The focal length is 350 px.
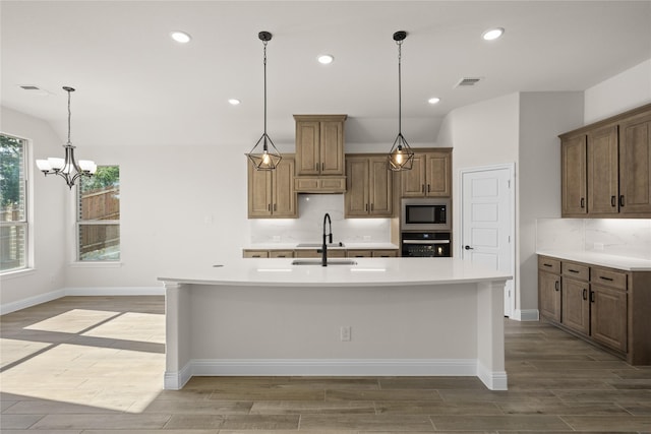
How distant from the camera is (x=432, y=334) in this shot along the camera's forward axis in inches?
117

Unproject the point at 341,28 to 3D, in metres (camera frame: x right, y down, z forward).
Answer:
(0.13, -1.53, 2.87)

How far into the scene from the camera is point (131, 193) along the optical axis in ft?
19.8

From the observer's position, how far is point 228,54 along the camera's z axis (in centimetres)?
327

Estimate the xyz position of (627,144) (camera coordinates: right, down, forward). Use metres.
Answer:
(2.96, -0.71, 3.45)

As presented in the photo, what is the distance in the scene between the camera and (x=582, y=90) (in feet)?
14.5

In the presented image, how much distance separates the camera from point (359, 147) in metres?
5.90

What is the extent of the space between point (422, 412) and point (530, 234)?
3.04m

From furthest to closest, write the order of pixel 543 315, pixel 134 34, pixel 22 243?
pixel 22 243 > pixel 543 315 > pixel 134 34

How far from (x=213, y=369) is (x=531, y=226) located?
406 centimetres

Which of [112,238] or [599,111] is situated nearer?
[599,111]

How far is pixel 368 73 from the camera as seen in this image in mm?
3760

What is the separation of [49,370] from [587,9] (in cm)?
532

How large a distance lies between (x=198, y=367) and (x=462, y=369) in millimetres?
2234

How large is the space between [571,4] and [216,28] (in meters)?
2.69

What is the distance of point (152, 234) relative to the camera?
6031 millimetres

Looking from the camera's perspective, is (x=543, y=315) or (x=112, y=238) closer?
(x=543, y=315)

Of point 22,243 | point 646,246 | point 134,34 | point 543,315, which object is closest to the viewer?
point 134,34

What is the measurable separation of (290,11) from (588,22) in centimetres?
236

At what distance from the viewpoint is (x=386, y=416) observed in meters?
2.40

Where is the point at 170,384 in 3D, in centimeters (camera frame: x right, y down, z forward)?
(-123, 133, 278)

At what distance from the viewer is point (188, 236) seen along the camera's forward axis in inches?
237

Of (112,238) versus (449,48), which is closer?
(449,48)
